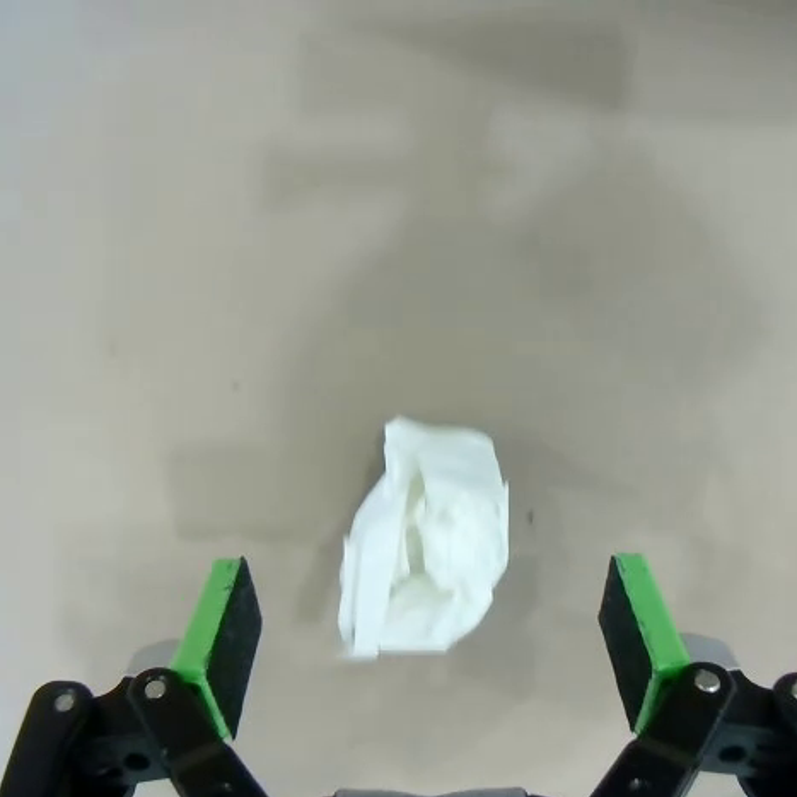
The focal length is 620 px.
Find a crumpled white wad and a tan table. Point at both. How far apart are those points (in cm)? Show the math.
Crumpled white wad: pixel (425, 538), depth ≈ 15.3 cm
Tan table: pixel (741, 256), depth ≈ 14.8 cm
Offset in the image plane ≈ 10.9 cm
Depth offset = 15.3 - 14.8 = 0.5 cm
Distance = √(offset in the image plane² + depth offset²) = √(10.9² + 0.5²) = 10.9 cm
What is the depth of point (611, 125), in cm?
13.4
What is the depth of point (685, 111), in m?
0.133
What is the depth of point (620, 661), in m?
0.122
